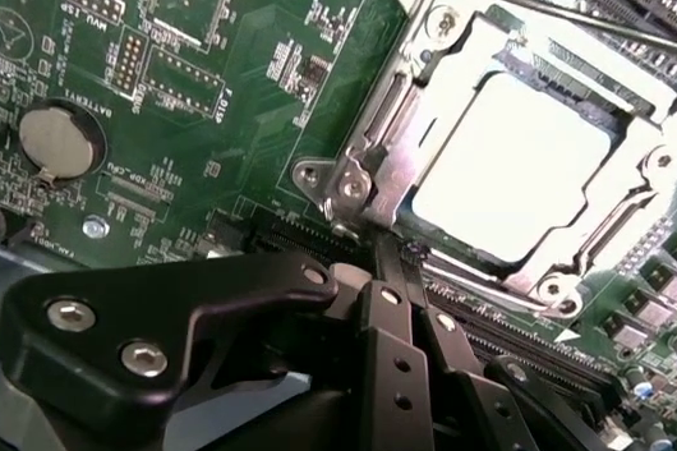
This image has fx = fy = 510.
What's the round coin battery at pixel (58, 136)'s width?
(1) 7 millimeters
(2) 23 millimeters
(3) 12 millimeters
2
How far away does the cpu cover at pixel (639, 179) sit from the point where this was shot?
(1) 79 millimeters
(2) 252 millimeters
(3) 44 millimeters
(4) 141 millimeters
4
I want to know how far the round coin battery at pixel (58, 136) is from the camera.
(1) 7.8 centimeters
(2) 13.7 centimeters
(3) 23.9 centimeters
2
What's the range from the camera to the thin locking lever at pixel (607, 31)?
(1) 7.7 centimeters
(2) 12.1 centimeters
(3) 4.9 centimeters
2
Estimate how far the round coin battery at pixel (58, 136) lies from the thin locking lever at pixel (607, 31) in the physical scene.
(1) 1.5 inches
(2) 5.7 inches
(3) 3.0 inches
2
